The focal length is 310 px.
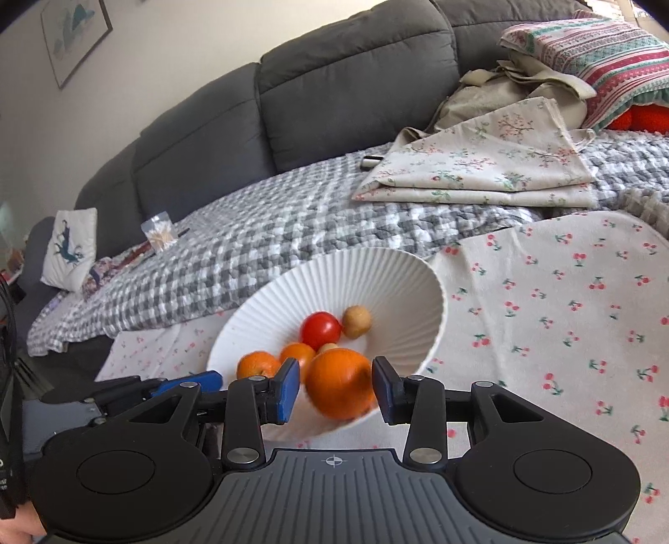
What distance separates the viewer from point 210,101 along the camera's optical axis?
83.7 centimetres

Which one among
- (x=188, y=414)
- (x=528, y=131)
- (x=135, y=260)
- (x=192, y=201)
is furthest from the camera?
(x=192, y=201)

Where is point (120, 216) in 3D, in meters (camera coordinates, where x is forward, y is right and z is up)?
(1.024, -0.874, 0.296)

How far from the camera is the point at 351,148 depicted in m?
0.74

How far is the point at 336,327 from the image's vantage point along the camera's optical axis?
0.27 metres

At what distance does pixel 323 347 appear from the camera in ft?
0.83

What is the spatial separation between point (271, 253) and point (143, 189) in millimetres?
938

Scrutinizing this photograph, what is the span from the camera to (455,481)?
0.158 ft

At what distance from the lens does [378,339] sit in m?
0.26

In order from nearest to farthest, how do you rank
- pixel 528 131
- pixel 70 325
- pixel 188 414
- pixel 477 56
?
pixel 188 414 < pixel 528 131 < pixel 477 56 < pixel 70 325

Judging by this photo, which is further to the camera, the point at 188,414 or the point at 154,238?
the point at 154,238

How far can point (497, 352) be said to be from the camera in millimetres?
208

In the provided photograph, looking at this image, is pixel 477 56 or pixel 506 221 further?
pixel 477 56

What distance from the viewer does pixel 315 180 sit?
2.081ft

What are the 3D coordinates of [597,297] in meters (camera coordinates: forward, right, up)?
(0.185, 0.211, -0.007)

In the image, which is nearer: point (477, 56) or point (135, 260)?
point (477, 56)

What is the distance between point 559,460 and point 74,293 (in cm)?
149.4

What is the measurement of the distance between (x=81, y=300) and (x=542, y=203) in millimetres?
1207

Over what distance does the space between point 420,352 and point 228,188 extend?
2.815ft

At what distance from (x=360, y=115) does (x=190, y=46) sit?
0.86 meters

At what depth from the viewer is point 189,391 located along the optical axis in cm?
8.4

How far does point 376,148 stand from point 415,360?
0.65 metres

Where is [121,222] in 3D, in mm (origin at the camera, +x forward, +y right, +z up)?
(1030, -870, 270)
